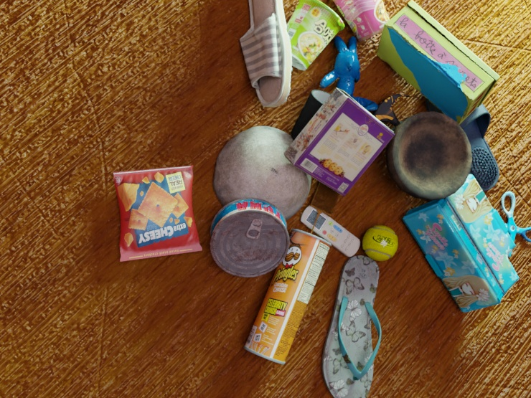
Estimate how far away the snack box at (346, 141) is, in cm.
113.3
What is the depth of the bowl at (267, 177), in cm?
114.3
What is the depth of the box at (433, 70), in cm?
122.9
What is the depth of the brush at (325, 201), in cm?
119.4
